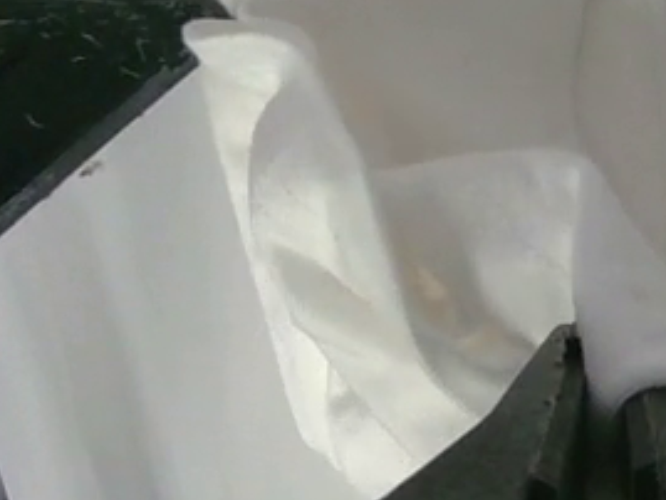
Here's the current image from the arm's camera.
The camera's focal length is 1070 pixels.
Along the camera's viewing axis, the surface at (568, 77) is 0.23 meters out.
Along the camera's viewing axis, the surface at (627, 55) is 0.22 meters out.
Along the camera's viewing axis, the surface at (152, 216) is 0.45 meters out.
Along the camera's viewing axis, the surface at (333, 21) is 0.21 meters out.
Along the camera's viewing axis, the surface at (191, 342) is 0.46 meters out.
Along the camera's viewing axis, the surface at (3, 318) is 0.65 meters out.
